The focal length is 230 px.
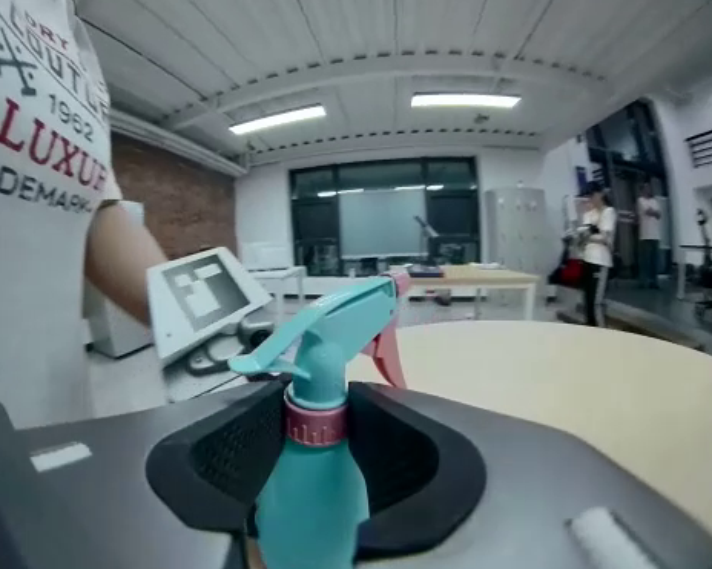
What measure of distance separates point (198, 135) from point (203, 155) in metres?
0.479

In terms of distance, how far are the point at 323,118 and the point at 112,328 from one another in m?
3.747

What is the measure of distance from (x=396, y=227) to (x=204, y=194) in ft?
11.565

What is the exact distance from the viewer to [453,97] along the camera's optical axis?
198.0 centimetres

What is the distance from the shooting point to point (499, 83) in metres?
2.041

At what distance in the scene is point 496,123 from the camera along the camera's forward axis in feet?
9.950

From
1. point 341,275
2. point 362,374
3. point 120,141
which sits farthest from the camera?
point 341,275

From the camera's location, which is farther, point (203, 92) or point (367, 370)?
point (203, 92)

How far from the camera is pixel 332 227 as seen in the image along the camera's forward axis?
437.3 cm

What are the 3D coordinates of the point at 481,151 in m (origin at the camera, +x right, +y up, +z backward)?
(2.294, 2.291, -3.583)

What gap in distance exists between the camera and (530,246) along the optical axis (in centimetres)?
335.9

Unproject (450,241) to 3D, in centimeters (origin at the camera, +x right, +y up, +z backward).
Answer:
(178.1, 77.8, -424.5)

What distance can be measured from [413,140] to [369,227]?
1.762 meters

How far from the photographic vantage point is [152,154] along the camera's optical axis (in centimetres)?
212.7

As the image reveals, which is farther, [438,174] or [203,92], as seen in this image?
[438,174]

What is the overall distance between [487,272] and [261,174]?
4238 millimetres

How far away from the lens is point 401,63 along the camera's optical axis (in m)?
1.744

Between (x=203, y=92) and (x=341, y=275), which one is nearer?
(x=203, y=92)

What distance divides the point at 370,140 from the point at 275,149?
5.923ft

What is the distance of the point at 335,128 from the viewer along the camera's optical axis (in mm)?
3255

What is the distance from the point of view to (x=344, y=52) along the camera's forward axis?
1664 millimetres

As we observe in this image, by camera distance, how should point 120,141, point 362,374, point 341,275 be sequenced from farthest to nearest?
point 341,275 → point 120,141 → point 362,374

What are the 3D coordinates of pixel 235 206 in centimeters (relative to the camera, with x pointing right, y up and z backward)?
(-243.7, 159.7, -415.4)
